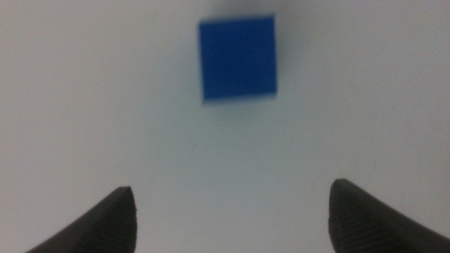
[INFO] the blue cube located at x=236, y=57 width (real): 5 cm
